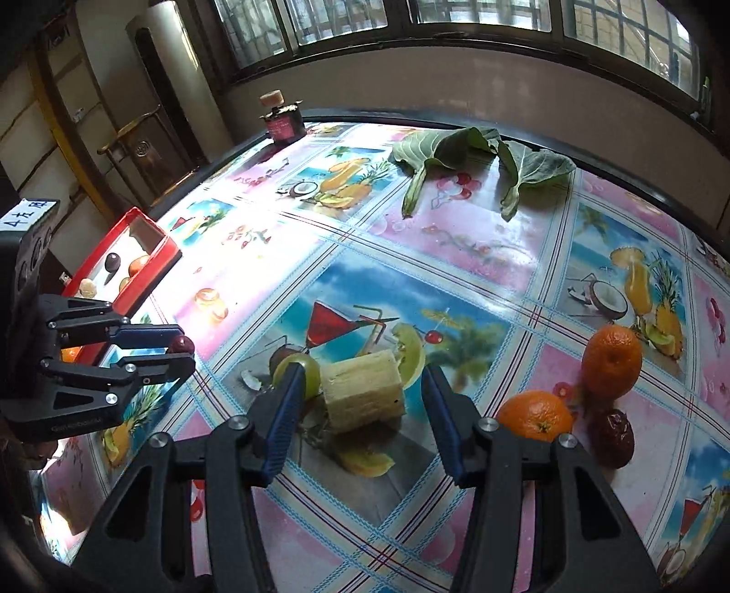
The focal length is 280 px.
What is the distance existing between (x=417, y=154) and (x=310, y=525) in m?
0.313

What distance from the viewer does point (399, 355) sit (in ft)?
0.478

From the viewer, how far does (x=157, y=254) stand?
0.735 ft

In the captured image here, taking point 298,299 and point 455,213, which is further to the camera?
point 455,213

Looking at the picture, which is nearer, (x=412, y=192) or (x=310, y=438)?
(x=310, y=438)

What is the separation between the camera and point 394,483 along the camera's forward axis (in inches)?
4.21

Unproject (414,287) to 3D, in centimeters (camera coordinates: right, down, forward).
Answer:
(3.3, -0.8, 17.0)

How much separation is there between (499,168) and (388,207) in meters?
0.124

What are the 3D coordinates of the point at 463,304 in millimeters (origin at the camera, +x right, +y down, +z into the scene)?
(59, 2, 156)

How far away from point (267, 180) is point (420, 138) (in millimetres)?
190

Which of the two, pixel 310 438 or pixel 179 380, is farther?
pixel 179 380

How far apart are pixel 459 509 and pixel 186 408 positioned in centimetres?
16.8

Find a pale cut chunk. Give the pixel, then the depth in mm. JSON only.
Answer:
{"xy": [364, 393], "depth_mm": 109}

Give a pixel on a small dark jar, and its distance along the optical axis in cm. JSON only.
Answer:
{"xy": [284, 124], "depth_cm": 35.4}

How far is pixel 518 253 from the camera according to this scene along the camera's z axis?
0.168 metres

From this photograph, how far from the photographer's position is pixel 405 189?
234mm

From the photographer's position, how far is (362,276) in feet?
0.603

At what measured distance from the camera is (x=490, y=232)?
18.4 cm

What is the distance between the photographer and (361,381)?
0.112m

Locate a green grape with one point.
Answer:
(312, 373)
